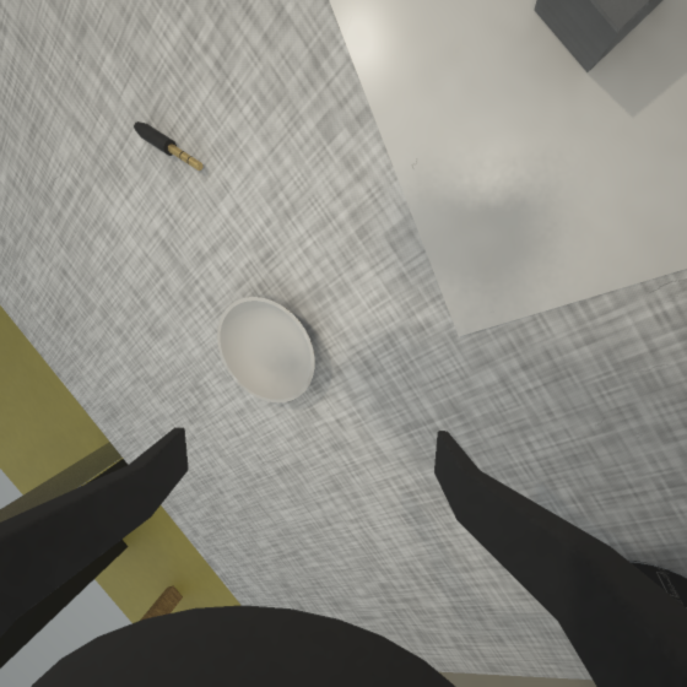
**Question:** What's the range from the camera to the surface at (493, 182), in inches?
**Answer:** 7.1 in

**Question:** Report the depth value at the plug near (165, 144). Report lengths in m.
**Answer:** 0.238 m

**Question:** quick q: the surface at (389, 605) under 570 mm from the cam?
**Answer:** yes

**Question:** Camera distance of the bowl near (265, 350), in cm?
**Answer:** 28.1 cm

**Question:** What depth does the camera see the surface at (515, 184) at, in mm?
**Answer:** 178 mm

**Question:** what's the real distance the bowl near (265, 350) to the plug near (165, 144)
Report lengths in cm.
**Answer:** 17.3 cm

